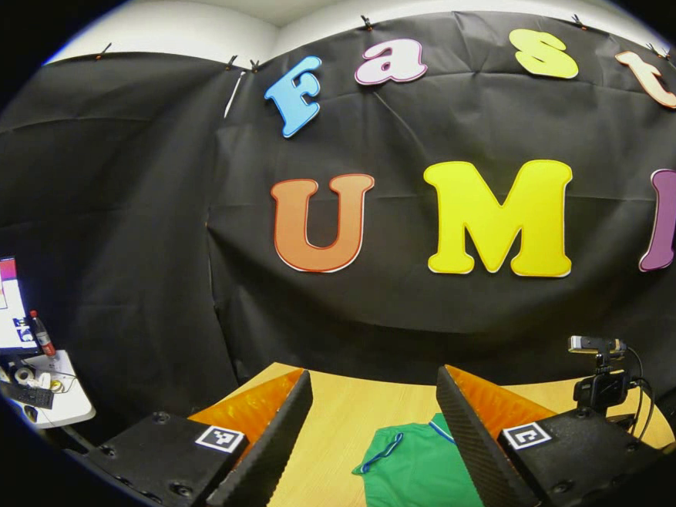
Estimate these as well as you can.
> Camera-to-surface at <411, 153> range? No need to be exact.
20 in
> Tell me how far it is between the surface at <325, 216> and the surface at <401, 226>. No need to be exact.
8 in
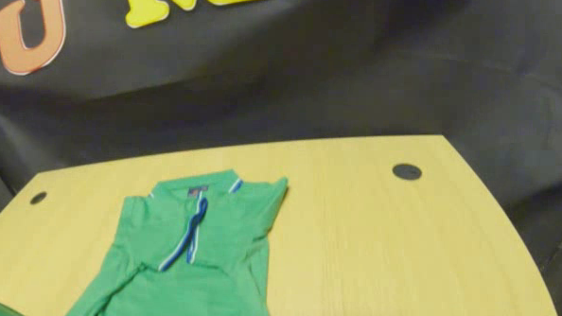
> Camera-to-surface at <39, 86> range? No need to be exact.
24 in
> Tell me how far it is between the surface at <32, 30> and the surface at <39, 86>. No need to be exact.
8 in
